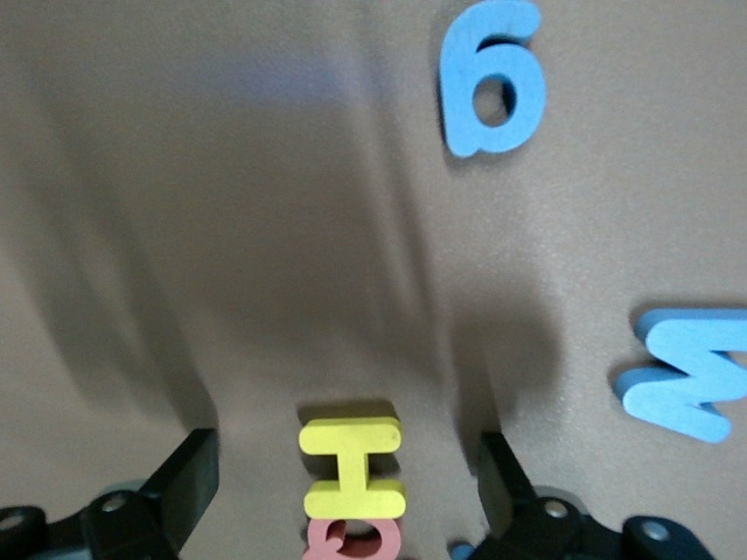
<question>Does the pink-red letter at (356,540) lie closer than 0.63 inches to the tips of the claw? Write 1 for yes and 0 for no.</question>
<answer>0</answer>
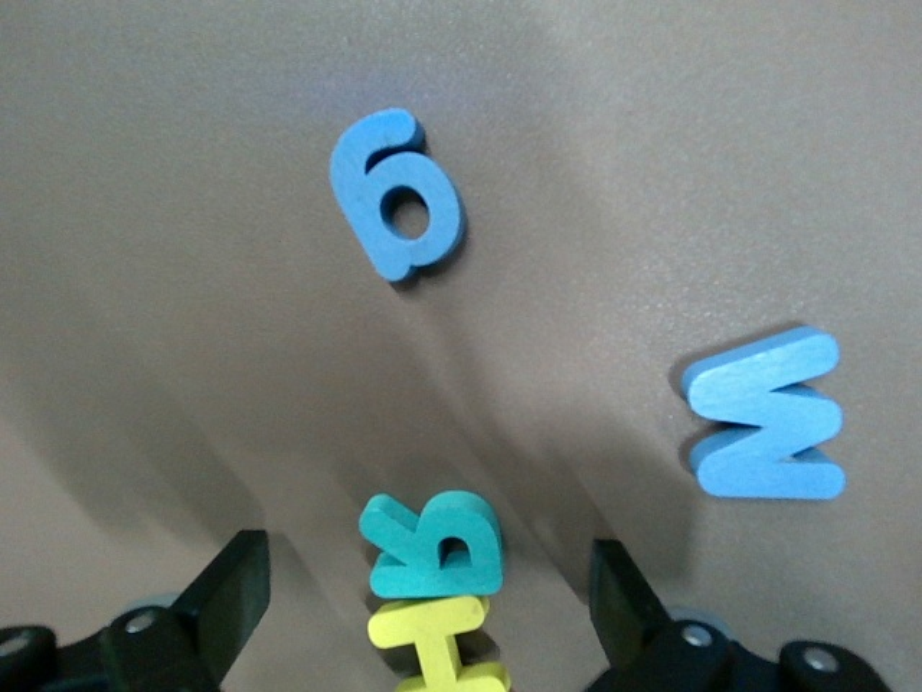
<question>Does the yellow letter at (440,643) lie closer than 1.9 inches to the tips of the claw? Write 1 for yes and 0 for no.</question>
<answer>1</answer>
